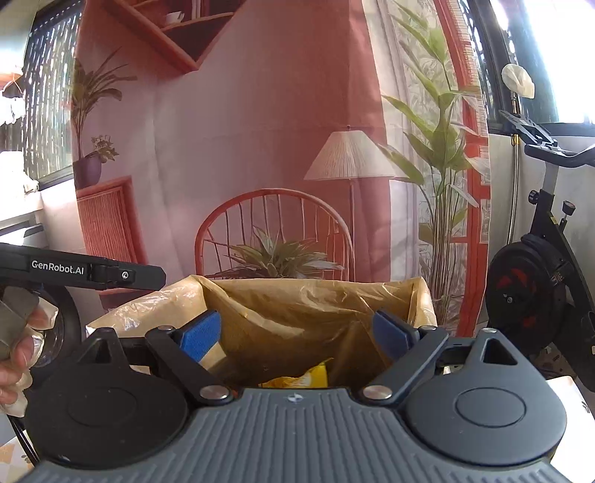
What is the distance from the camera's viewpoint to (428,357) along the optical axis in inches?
2.73

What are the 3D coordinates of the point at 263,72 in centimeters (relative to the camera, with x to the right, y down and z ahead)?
(-7.6, -41.4, 57.1)

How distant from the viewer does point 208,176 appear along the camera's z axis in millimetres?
620

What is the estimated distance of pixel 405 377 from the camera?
0.062 meters

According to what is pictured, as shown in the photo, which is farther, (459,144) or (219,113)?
(459,144)

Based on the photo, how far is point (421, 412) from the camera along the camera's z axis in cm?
4.7

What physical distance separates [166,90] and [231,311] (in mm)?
560

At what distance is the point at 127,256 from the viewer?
631 mm

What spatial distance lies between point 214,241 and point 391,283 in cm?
48.6

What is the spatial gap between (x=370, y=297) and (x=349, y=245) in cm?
43.1

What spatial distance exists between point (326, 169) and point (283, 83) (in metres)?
0.238

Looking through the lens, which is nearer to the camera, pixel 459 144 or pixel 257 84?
pixel 257 84

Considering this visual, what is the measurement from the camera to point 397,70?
23.72 inches

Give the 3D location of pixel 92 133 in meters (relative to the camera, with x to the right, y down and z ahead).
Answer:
(-0.533, -0.293, 0.542)

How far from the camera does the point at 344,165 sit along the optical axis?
0.651 metres

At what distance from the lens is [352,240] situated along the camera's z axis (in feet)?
2.307

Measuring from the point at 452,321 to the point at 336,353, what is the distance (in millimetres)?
721

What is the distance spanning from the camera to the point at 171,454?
35mm

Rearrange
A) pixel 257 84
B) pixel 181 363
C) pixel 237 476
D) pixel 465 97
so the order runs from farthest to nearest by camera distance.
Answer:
pixel 465 97 → pixel 257 84 → pixel 181 363 → pixel 237 476

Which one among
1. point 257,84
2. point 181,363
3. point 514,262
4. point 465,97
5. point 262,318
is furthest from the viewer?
point 514,262

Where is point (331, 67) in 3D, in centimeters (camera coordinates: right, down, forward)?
(9.1, -44.0, 58.5)

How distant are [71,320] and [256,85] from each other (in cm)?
115.2
